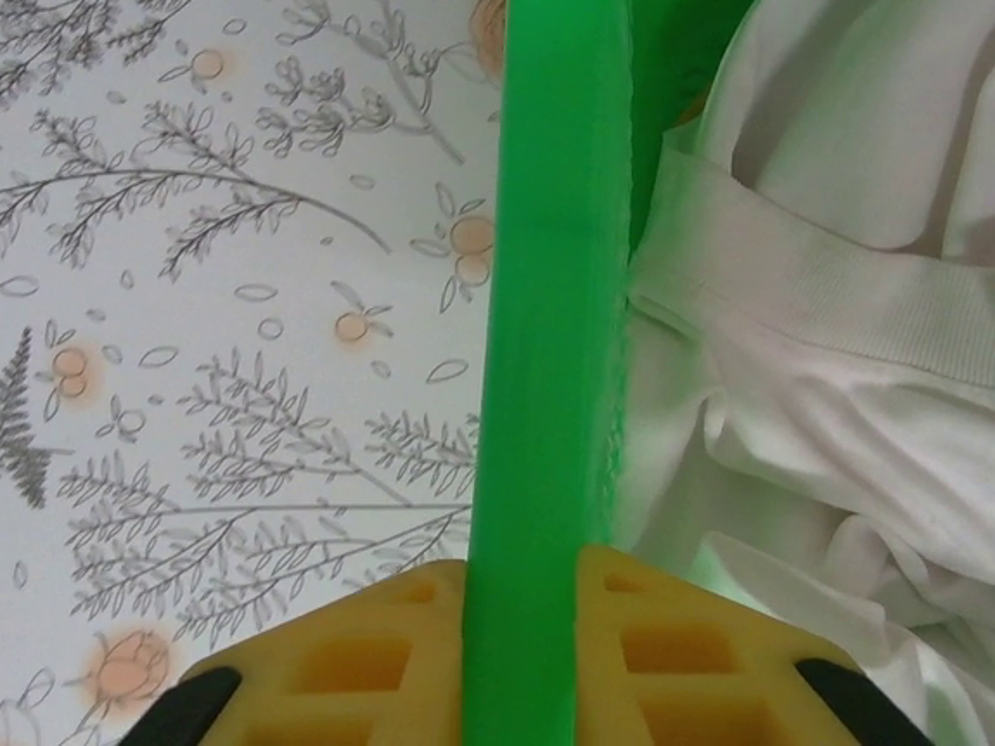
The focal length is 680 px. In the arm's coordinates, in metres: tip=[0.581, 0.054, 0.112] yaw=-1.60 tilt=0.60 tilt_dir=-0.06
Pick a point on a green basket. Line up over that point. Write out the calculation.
Green basket: pixel (552, 227)
Going straight down, the gripper lands at: (513, 587)
Offset right in the picture ≈ 0.006 m
Offset up in the picture ≈ 0.049 m
Picture right, in the arm's axes = (cos(yaw), sin(yaw)) = (cos(-1.60), sin(-1.60)) = (-0.029, -1.000)
Picture up, in the arm's axes = (-sin(yaw), cos(yaw)) = (1.000, -0.029)
Move = offset right * picture right + offset up * picture up = 0.006 * (-0.029, -1.000) + 0.049 * (1.000, -0.029) = (0.049, -0.007) m
Goal = tip + move = (0.581, 0.054) + (0.049, -0.007) = (0.630, 0.047) m
Distance to move = sqrt(0.049^2 + (-0.007)^2) = 0.049 m
Lined up to begin with (within 0.02 m)? 0.049 >= 0.02, so no
